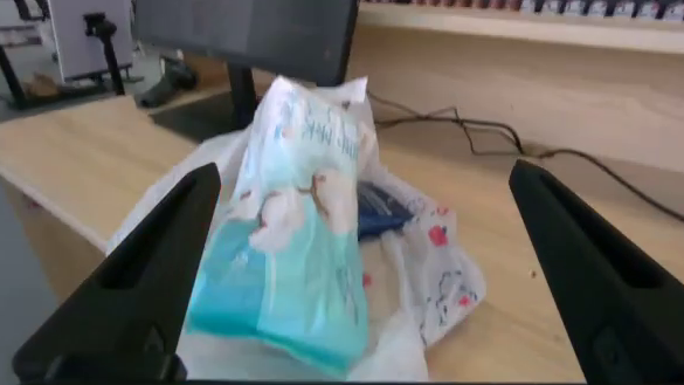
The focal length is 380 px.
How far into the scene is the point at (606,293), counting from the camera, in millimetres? 80 mm from the camera.
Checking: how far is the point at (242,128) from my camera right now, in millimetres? Roughly 612 mm.
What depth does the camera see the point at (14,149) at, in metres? That's 0.553 m.
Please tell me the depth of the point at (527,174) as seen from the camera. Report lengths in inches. Around 4.6 in.
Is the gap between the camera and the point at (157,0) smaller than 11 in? No.
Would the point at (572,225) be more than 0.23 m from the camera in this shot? No.
